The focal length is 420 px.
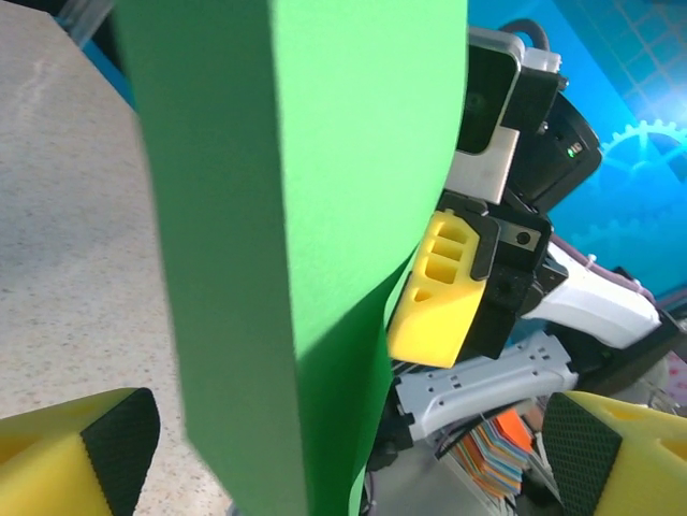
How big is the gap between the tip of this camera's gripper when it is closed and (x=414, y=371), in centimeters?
42.3

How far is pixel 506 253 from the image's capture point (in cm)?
19.2

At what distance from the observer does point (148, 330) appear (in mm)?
462

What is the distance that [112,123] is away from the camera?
0.639m

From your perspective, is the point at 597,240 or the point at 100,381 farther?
the point at 597,240

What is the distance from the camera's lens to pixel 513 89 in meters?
0.158

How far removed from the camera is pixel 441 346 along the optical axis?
0.136 meters

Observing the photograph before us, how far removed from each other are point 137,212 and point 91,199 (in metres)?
0.062

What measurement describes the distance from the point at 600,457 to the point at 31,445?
98 millimetres

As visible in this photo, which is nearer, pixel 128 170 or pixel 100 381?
pixel 100 381

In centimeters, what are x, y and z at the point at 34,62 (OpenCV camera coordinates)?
(-43.6, -27.4, 58.4)

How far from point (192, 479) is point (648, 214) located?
741 mm

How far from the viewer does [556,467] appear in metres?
0.088

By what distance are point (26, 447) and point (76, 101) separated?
0.680 metres

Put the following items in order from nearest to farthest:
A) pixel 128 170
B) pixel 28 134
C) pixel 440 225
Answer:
pixel 440 225 → pixel 28 134 → pixel 128 170

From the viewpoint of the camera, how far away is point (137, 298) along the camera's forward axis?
0.477 meters

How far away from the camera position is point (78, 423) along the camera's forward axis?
73 millimetres

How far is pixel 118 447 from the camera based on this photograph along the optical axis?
0.260 ft

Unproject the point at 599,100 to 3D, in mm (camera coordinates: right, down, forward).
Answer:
(384, -235, 621)

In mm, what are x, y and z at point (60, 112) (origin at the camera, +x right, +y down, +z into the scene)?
(-386, -198, 564)

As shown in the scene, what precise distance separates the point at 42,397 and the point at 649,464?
41.3cm

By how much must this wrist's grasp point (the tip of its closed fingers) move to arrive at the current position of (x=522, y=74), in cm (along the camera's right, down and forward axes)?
(6.6, -10.2, 6.2)

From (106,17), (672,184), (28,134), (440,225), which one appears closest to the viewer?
(440,225)

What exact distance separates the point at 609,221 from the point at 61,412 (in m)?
0.777

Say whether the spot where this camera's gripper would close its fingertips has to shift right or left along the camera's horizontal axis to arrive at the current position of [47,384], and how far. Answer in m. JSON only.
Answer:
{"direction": "left", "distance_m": 0.251}

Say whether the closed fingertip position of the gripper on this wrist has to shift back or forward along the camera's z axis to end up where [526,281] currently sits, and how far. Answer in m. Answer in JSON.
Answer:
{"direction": "forward", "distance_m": 0.091}
